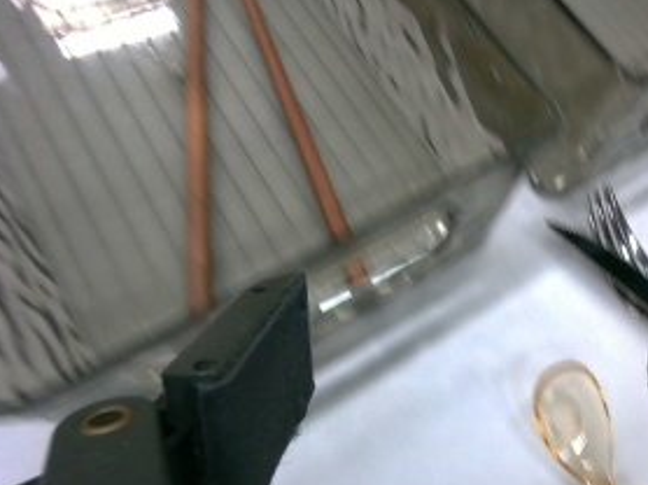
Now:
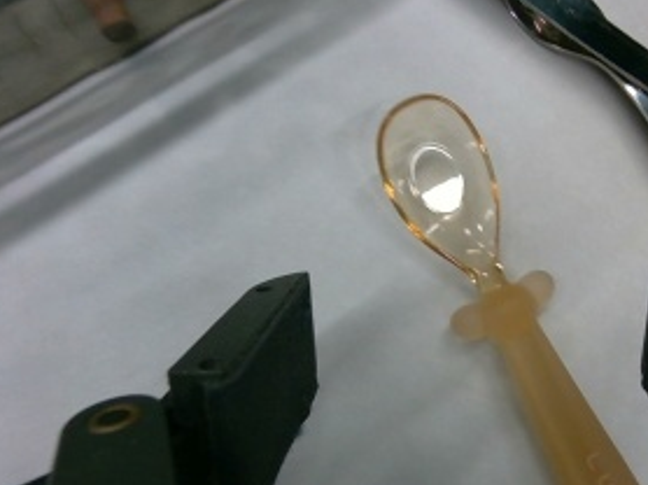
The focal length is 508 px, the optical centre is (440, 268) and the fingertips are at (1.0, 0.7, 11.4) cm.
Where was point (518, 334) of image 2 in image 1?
out of view
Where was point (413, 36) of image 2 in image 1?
[551, 306]
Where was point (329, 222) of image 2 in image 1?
[490, 438]
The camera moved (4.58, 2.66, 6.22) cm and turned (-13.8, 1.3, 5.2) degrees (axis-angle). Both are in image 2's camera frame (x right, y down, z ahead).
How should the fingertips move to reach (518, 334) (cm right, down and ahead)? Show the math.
Match in image 1: out of view, so can't triangulate
Estimated depth ≈ 12.5 cm
Right of the camera = (x − centre x) × depth ÷ focal length = (518 − 440) × 12.5 ÷ 508 = 1.9 cm
Down from the camera = (y − centre y) × depth ÷ focal length = (334 − 268) × 12.5 ÷ 508 = 1.6 cm
From the fingertips = (right, down, depth) − fingertips = (1.9, 1.6, 12.5) − (1.0, 0.7, 11.4) = (0.9, 0.9, 1.1) cm
If I closed now, would that point be between the fingertips? maybe
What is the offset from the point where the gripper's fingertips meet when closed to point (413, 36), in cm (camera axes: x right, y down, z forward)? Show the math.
Match in image 1: (551, 306)
Lens distortion: small
Without the rotation = (551, 306) rotated by (13.8, -1.3, -5.2) degrees = (538, 173)
Disparity in y = 173 − 36 = 137 px
Pixels from centre = 173 − 268 = -95 px
Depth = (focal length × move down − pixels from centre × move ahead) ÷ disparity = (508 × 2.66 − (-95) × 6.22) ÷ 137 = (1351.28 − (-590.9)) ÷ 137 = 1942.18 ÷ 137 = 14.2 cm
Right of the camera = (x − centre x) × depth ÷ focal length = (413 − 440) × 14.2 ÷ 508 = -0.8 cm
Down from the camera = (y − centre y) × depth ÷ focal length = (36 − 268) × 14.2 ÷ 508 = -6.5 cm
From the fingertips = (right, down, depth) − fingertips = (-0.8, -6.5, 14.2) − (1.0, 0.7, 11.4) = (-1.8, -7.2, 2.8) cm
If I closed now, would that point be between the fingertips? no
